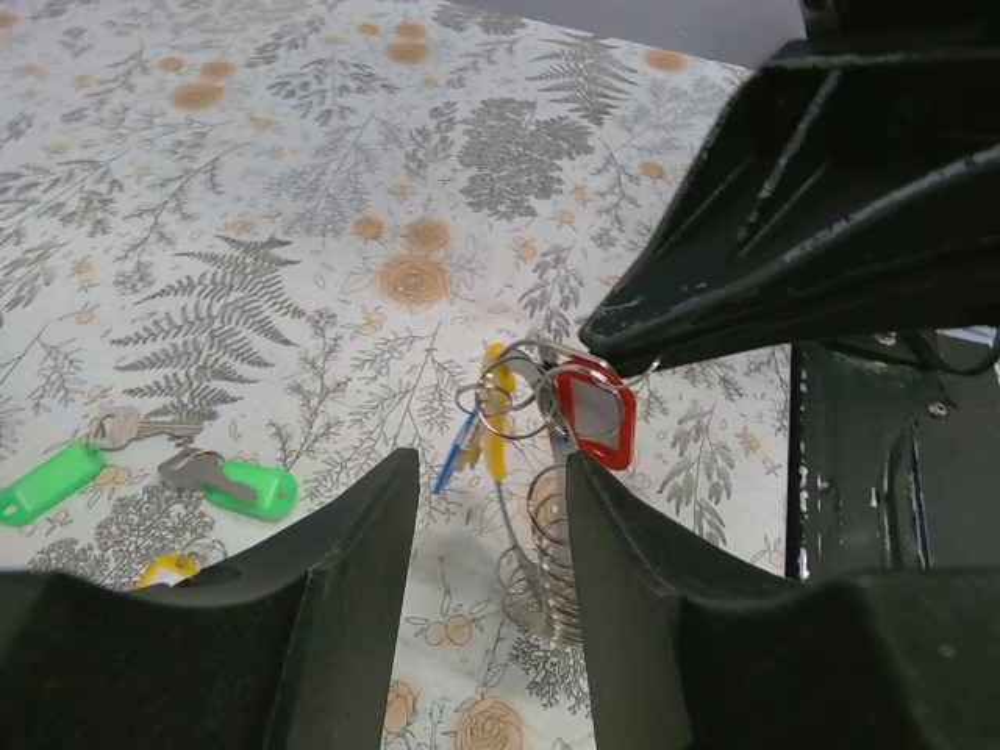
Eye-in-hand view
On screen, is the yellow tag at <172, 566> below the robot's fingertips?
Yes.
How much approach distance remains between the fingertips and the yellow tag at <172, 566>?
1.0in.
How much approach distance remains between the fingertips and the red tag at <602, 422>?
0.3in.
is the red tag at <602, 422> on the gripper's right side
Yes.
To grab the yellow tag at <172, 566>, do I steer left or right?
Left.
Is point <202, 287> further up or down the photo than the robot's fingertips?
Up.
